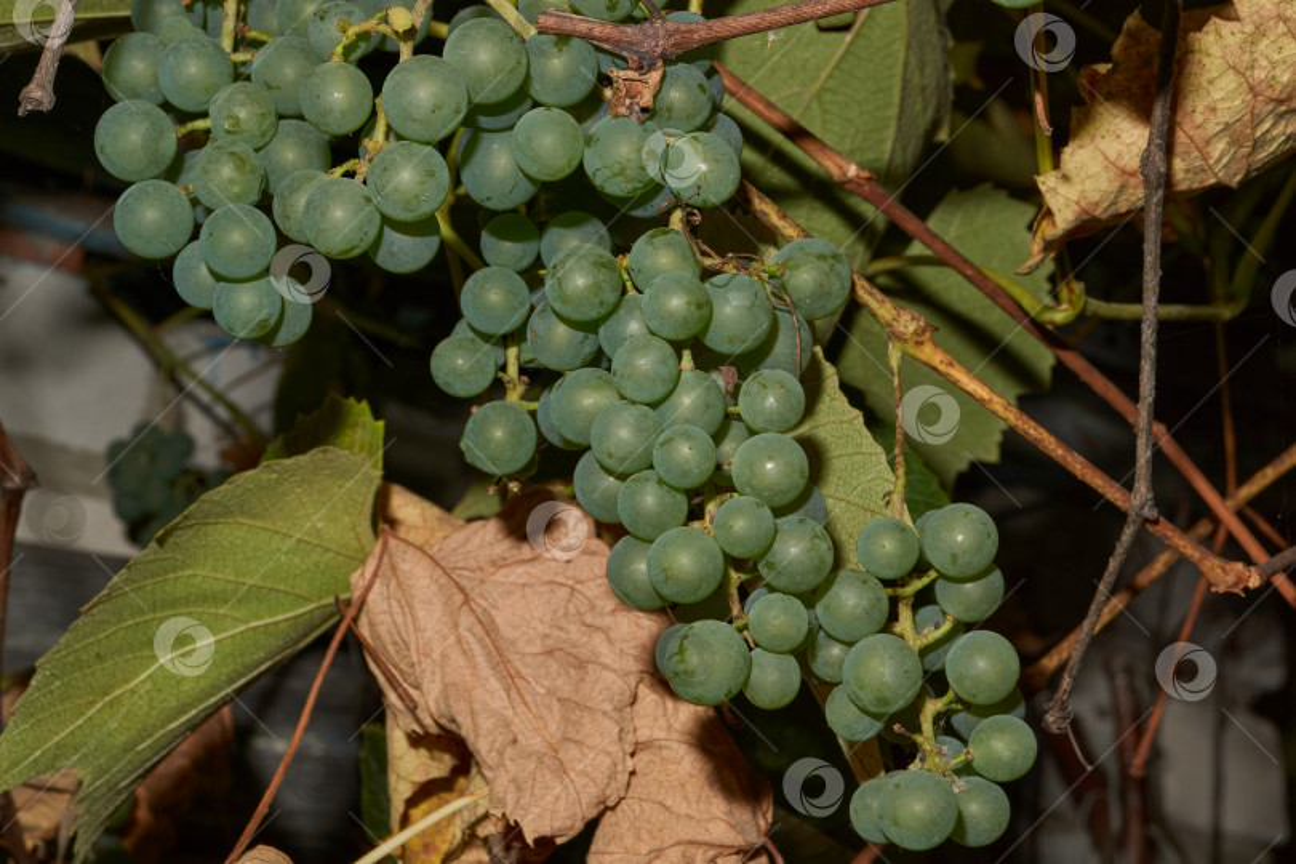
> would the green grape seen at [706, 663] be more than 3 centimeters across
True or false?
False.
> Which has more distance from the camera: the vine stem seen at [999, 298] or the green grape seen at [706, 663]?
vine stem
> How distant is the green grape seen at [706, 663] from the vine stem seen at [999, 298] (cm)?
11.7
